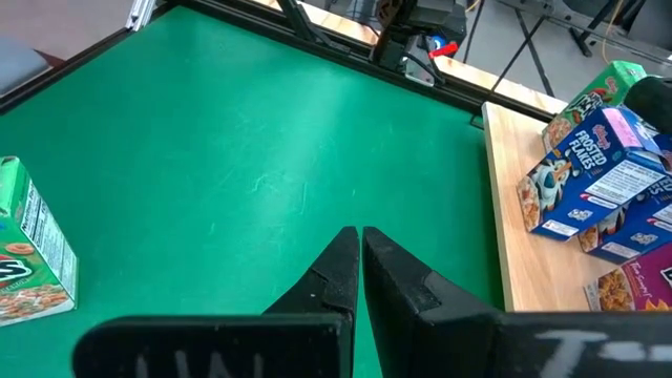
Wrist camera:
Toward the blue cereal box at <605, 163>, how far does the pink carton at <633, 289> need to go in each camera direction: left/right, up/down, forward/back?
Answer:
Left by 1.6 centimetres, then up by 10.5 centimetres, then forward by 0.9 centimetres.
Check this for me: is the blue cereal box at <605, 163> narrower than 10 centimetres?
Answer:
Yes.
